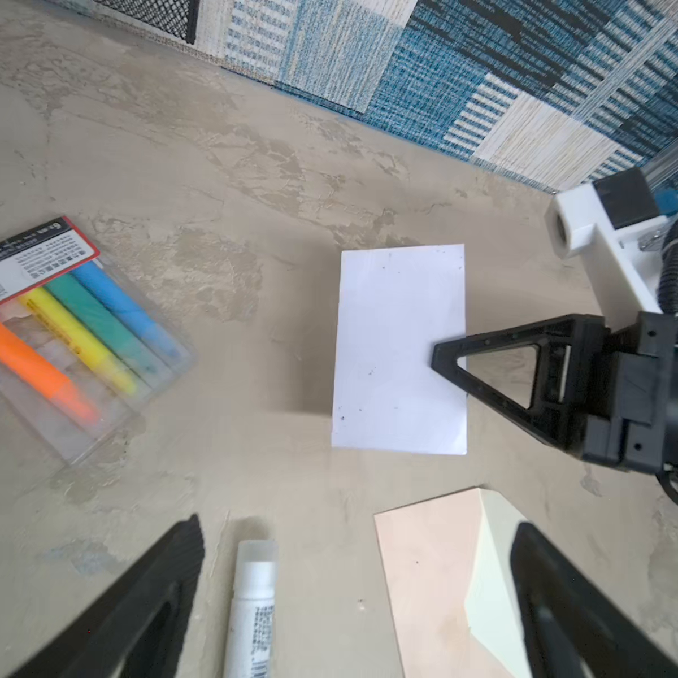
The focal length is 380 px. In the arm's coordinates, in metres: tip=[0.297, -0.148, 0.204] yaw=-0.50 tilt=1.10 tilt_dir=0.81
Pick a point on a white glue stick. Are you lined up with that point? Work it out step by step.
White glue stick: pixel (256, 556)
Spot straight below the gripper: (211, 575)
Offset right in the image ≈ 0.020 m
Offset up in the image ≈ 0.009 m
Image right, in the arm's axes = (cos(yaw), sin(yaw)) = (cos(-0.50), sin(-0.50)) = (0.878, -0.479)
Image up, in the arm's axes = (-sin(yaw), cos(yaw)) = (0.479, 0.878)
Move = offset right × image right + offset up × image up = 0.020 × (0.878, -0.479) + 0.009 × (0.479, 0.878) = (0.022, -0.002) m
Goal = tip + move = (0.297, -0.148) + (0.022, -0.002) = (0.319, -0.150) m
Distance to move = √(0.022² + (-0.002)²) = 0.022 m
Lined up (within 0.02 m)? 0.022 ≥ 0.02, so no
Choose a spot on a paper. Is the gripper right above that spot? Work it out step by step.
Paper: pixel (399, 408)
Spot straight below the gripper: (211, 575)
Offset right in the image ≈ 0.080 m
Offset up in the image ≈ 0.080 m
Image right, in the arm's axes = (cos(yaw), sin(yaw)) = (cos(-0.50), sin(-0.50)) = (0.878, -0.479)
Image up, in the arm's axes = (-sin(yaw), cos(yaw)) = (0.479, 0.878)
Move = offset right × image right + offset up × image up = 0.080 × (0.878, -0.479) + 0.080 × (0.479, 0.878) = (0.109, 0.032) m
Goal = tip + move = (0.297, -0.148) + (0.109, 0.032) = (0.406, -0.116) m
Distance to move = √(0.109² + 0.032²) = 0.114 m
Lined up (within 0.02 m)? 0.114 ≥ 0.02, so no
